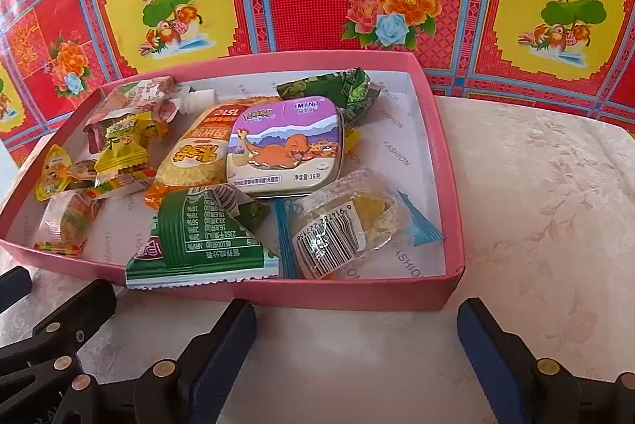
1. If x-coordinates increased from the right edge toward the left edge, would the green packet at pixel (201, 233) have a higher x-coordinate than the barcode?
yes
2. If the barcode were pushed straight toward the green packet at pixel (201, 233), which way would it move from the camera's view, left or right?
left
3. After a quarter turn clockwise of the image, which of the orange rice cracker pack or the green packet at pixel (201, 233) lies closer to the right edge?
the orange rice cracker pack
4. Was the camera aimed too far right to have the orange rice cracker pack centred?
yes
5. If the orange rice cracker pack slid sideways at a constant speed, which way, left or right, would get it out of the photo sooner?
left
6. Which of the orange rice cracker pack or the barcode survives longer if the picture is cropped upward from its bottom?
the orange rice cracker pack
